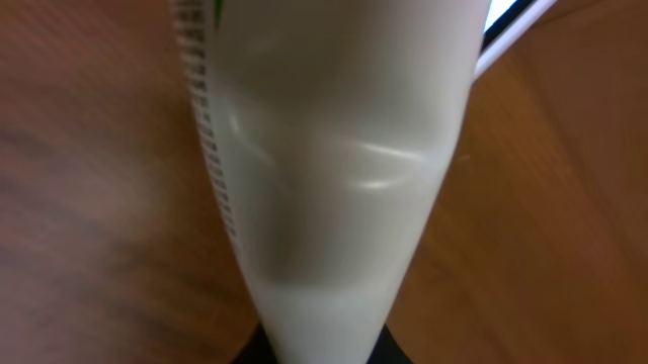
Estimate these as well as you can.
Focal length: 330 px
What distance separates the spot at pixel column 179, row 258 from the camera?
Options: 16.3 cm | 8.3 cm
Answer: 16.3 cm
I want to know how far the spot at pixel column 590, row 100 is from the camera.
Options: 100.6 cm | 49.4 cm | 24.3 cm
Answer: 24.3 cm
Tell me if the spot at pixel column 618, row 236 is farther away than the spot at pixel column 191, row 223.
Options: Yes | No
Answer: Yes
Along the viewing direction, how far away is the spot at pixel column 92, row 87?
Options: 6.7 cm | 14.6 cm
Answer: 14.6 cm
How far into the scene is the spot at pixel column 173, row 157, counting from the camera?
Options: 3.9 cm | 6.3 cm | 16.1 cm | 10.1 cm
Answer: 16.1 cm
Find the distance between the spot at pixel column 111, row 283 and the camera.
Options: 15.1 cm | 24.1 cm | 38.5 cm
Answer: 15.1 cm
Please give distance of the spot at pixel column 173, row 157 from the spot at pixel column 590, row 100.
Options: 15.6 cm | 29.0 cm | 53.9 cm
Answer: 29.0 cm
